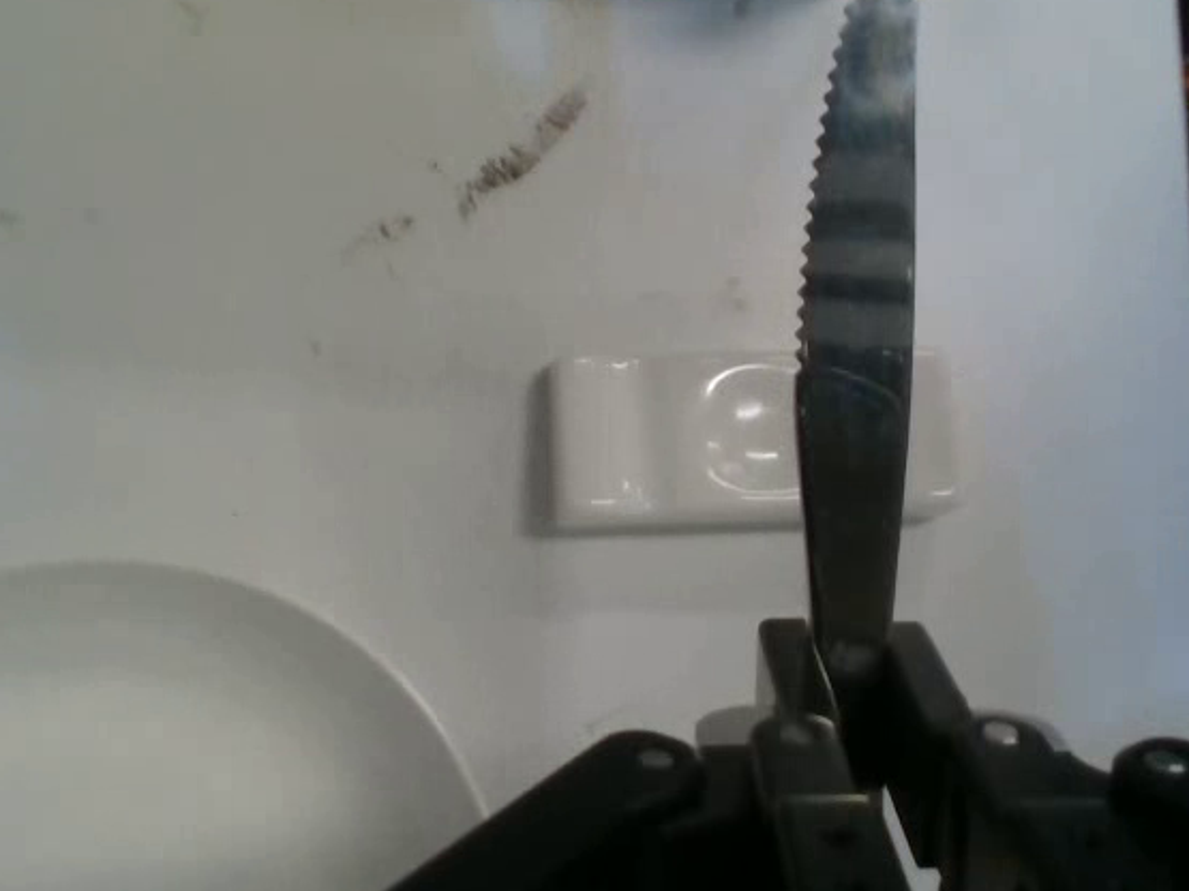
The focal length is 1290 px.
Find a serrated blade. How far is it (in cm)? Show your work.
Pixel: (853, 384)
Opposite edges: (802, 316), (912, 321)
Span in pixels = √((912 - 802)² + (321 - 316)²) = 110 px
True span ≈ 1.4 cm
Depth = focal length · true span / span in pixels = 1290 · 1.4 / 110 = 16.4 cm
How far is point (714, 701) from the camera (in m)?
0.32
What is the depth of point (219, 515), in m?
0.31
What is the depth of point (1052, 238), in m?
0.34
